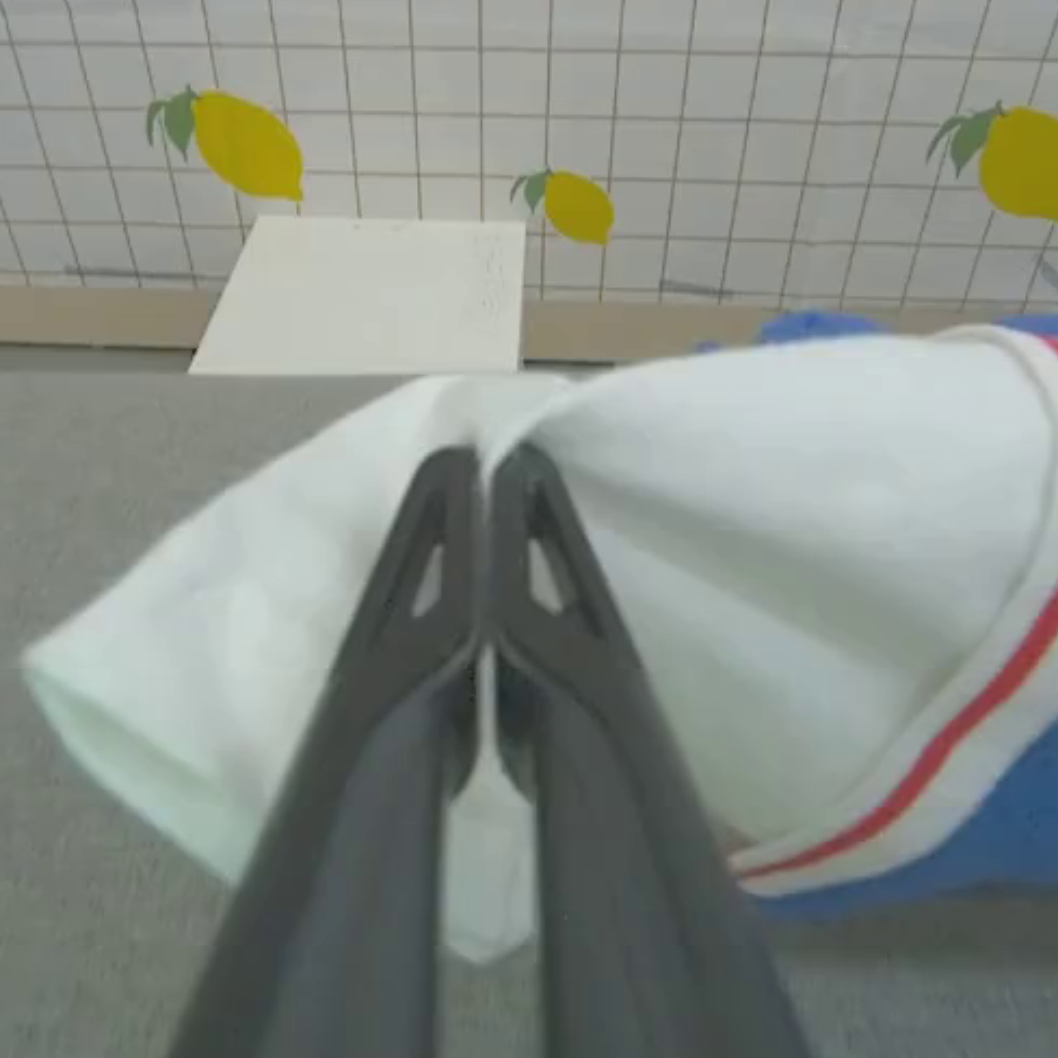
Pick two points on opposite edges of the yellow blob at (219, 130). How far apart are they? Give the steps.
Physical size ≈ 11.3 cm
Edge pixels: (166, 97), (299, 179)
Apparent size = √((299 − 166)² + (179 − 97)²) = 156 px
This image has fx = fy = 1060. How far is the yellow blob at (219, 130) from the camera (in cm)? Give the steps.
Depth = focal length × physical size ÷ apparent size = 1060 × 11.3 ÷ 156 = 76.8 cm
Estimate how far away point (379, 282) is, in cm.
76.8
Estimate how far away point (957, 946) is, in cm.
18.8
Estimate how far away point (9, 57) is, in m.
0.766
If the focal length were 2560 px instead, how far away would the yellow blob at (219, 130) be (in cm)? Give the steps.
Depth = focal length × physical size ÷ apparent size = 2560 × 11.3 ÷ 156 = 185.4 cm
